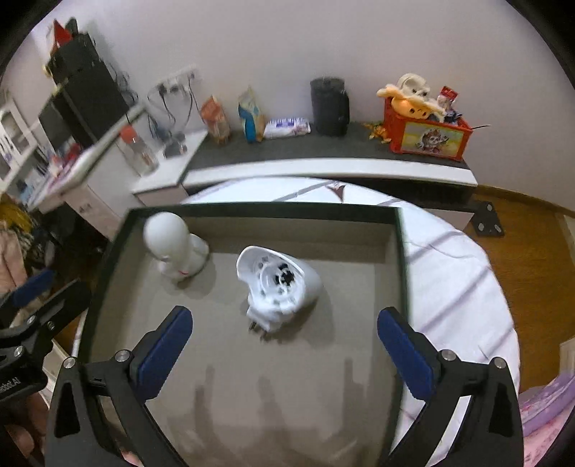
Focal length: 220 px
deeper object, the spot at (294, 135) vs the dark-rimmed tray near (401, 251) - The spot at (294, 135)
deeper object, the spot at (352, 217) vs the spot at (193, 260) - The spot at (193, 260)
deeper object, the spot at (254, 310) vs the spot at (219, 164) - The spot at (219, 164)
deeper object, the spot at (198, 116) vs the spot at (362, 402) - The spot at (198, 116)
